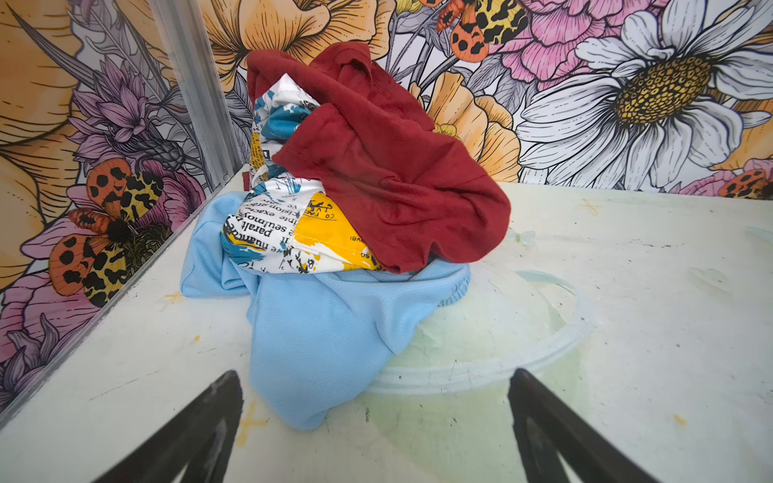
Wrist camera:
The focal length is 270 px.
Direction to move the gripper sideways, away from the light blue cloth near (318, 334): right.
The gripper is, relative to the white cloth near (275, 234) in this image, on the right.
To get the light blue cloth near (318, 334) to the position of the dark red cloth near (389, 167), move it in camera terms 2.0 in to the right, 4.5 in up and 1.4 in forward.
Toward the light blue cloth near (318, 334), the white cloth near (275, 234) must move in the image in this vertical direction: down.
